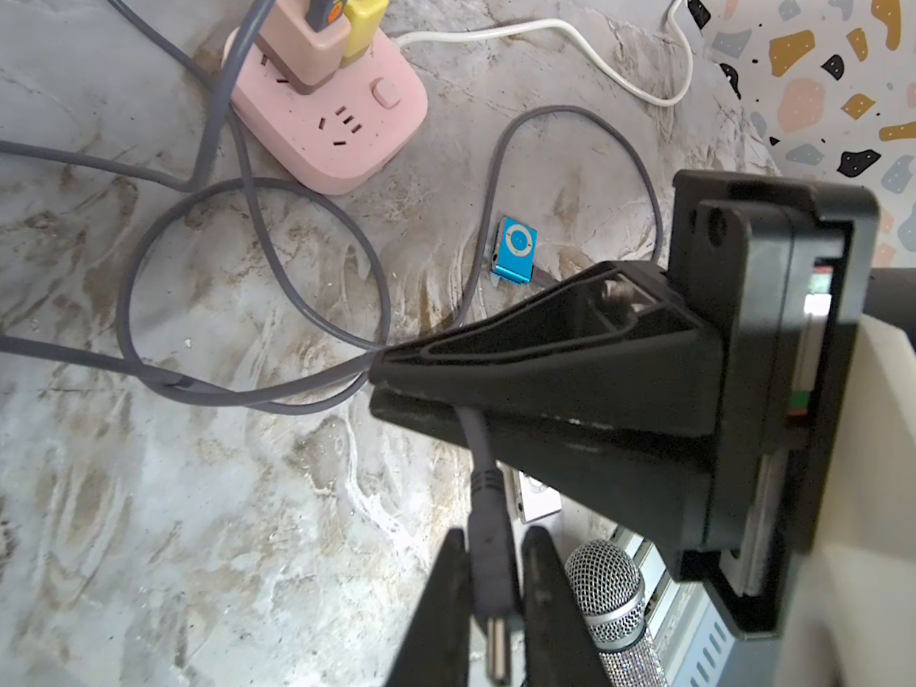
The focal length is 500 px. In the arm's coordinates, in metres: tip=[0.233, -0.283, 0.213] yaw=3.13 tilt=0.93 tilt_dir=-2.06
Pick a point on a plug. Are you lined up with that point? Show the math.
Plug: at (494, 577)
Spot straight below the gripper: (494, 552)
Error right in the picture ≈ -0.007 m
Error up in the picture ≈ -0.002 m
Picture right, in the arm's axes = (cos(yaw), sin(yaw)) = (cos(3.13), sin(3.13)) = (-1.000, 0.012)
Picture up, in the arm's axes = (-sin(yaw), cos(yaw)) = (-0.012, -1.000)
Move = error right × picture right + error up × picture up = -0.007 × (-1.000, 0.012) + (-0.002) × (-0.012, -1.000) = (0.007, 0.002) m
Goal = tip + move = (0.233, -0.283) + (0.007, 0.002) = (0.240, -0.281) m
Length of the move = √(0.007² + 0.002²) = 0.007 m
Lined up (within 0.02 m)? 0.007 < 0.02, so yes
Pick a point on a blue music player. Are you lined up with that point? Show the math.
Blue music player: at (514, 249)
Spot straight below the gripper: (494, 552)
Error right in the picture ≈ 0.127 m
Error up in the picture ≈ 0.141 m
Picture right, in the arm's axes = (cos(yaw), sin(yaw)) = (cos(3.13), sin(3.13)) = (-1.000, 0.012)
Picture up, in the arm's axes = (-sin(yaw), cos(yaw)) = (-0.012, -1.000)
Move = error right × picture right + error up × picture up = 0.127 × (-1.000, 0.012) + 0.141 × (-0.012, -1.000) = (-0.129, -0.139) m
Goal = tip + move = (0.233, -0.283) + (-0.129, -0.139) = (0.104, -0.422) m
Length of the move = √((-0.129)² + (-0.139)²) = 0.190 m
Lined up (within 0.02 m)? 0.190 ≥ 0.02, so no
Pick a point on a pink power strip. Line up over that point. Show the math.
Pink power strip: at (348, 132)
Spot straight below the gripper: (494, 552)
Error right in the picture ≈ 0.003 m
Error up in the picture ≈ 0.180 m
Picture right, in the arm's axes = (cos(yaw), sin(yaw)) = (cos(3.13), sin(3.13)) = (-1.000, 0.012)
Picture up, in the arm's axes = (-sin(yaw), cos(yaw)) = (-0.012, -1.000)
Move = error right × picture right + error up × picture up = 0.003 × (-1.000, 0.012) + 0.180 × (-0.012, -1.000) = (-0.005, -0.180) m
Goal = tip + move = (0.233, -0.283) + (-0.005, -0.180) = (0.228, -0.463) m
Length of the move = √((-0.005)² + (-0.180)²) = 0.180 m
Lined up already (within 0.02 m)? 0.180 ≥ 0.02, so no
